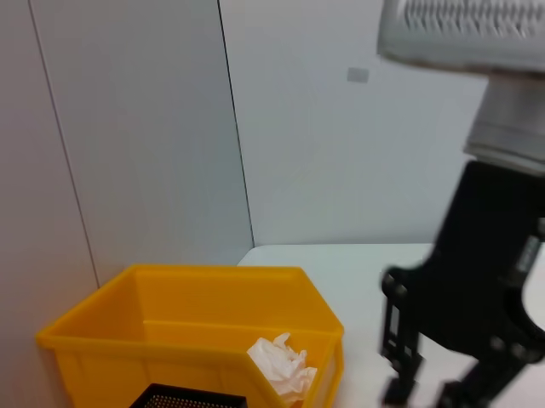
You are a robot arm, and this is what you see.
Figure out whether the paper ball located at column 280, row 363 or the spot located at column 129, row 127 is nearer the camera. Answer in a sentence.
Pretty sure it's the paper ball.

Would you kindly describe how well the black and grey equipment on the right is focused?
The equipment on the right looks blurry and out of focus.

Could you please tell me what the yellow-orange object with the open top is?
It is an open plastic bin or container.

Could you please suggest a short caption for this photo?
A robot gripper beside an open bin holding something white and crumpled.

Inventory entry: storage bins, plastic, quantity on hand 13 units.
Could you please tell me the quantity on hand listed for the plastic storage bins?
The listed quantity on hand is 13 units.

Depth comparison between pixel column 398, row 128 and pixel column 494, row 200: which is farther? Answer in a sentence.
Pixel column 398, row 128 is more distant.

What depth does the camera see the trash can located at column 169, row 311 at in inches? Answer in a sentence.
Its depth is about 20.7 inches.

